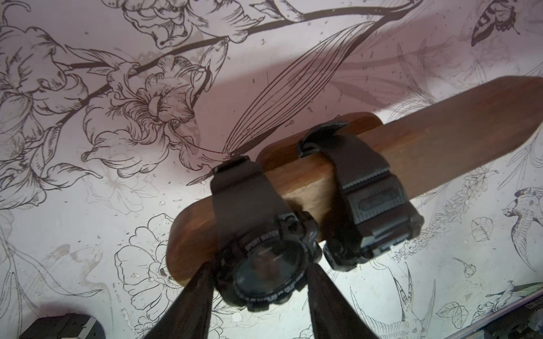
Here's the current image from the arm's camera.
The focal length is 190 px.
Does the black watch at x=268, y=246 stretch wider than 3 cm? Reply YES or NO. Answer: YES
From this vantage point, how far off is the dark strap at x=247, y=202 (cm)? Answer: 8.6
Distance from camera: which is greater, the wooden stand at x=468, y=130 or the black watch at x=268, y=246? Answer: wooden stand
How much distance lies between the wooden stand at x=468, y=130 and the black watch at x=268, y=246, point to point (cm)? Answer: 13.2
